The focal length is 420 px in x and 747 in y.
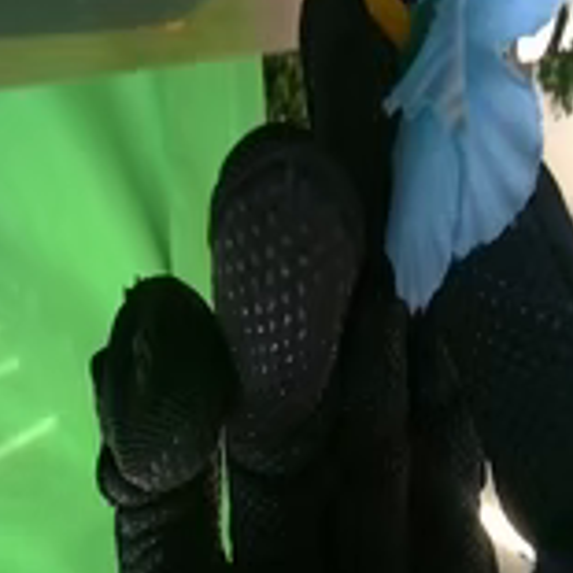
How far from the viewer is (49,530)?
1101mm

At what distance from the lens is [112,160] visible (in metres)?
1.151

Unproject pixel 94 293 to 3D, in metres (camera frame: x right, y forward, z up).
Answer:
(-0.508, 1.150, -0.013)

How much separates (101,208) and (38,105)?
0.620 ft

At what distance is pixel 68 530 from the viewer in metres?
1.127

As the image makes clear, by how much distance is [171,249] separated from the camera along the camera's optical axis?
1.237m

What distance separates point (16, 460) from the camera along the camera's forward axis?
41.45 inches

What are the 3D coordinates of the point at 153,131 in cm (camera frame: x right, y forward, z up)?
(-36.5, 120.0, 24.0)

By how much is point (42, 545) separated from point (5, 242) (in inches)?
17.16

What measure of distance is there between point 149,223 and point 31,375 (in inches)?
14.23

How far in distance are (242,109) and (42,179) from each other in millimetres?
546

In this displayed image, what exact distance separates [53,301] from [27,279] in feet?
0.205

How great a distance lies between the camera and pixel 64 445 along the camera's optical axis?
1.121 metres

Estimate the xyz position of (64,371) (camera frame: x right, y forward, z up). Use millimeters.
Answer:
(-573, 1119, -126)

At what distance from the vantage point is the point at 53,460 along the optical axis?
43.44 inches

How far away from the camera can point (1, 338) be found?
3.388ft

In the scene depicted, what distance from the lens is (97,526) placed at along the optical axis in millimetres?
1174

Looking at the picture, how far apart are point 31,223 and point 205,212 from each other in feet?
1.417
